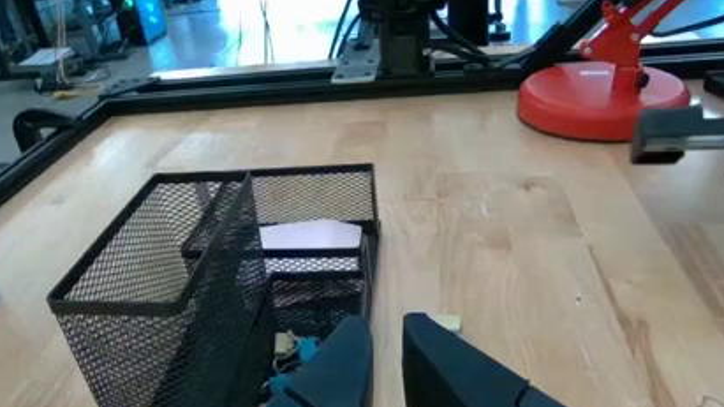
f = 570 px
Is the point at (606,150) nearer than 0.7 m to the camera or not? True or false? True
Camera distance of the point at (90,180)? Roughly is fine. 0.53 m
Say the depth of the point at (407,358). Roughly is fine. 0.10 m
Next, the distance between the point at (90,180) and the point at (369,113). Roughly is fine. 0.28 m
